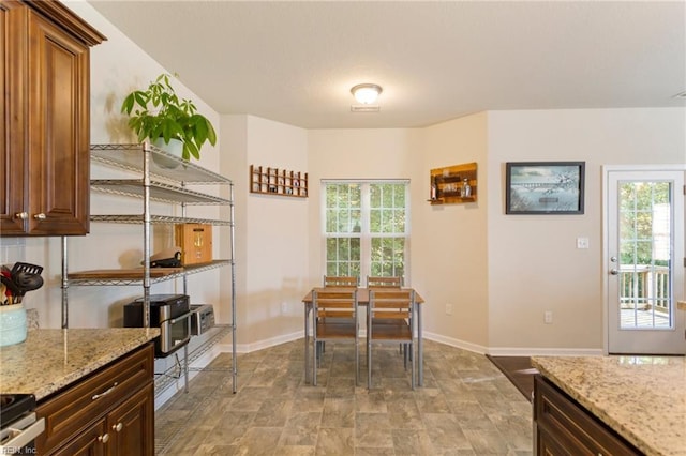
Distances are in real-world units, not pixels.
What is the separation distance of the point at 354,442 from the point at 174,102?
95.0 inches

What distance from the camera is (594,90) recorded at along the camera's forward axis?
9.73 feet

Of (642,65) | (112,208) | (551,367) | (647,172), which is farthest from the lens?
(647,172)

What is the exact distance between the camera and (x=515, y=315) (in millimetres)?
3469

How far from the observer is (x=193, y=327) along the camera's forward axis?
219cm

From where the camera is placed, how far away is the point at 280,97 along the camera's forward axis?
3.12 meters

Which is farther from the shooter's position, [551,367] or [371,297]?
[371,297]

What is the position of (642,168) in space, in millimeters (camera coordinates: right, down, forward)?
(3097, -615, 3369)

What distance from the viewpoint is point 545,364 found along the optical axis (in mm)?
1161

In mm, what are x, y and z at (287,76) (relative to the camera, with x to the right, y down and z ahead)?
(-454, -1248, 2682)

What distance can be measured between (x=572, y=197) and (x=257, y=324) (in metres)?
3.63

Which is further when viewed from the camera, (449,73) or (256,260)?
(256,260)

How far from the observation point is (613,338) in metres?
3.43

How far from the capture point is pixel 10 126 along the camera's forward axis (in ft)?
3.84

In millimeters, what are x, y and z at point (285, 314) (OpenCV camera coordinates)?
(-679, 1022, 3861)

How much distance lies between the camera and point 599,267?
3412 millimetres

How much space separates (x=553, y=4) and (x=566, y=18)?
0.19 meters

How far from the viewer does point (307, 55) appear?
7.70 feet

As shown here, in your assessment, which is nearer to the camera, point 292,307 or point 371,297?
point 371,297

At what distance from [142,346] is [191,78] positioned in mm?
2245

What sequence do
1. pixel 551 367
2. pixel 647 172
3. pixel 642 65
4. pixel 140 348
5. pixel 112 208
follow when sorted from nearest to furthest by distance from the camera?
1. pixel 551 367
2. pixel 140 348
3. pixel 112 208
4. pixel 642 65
5. pixel 647 172

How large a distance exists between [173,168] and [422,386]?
2572mm

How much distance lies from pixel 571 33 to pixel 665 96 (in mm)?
1875
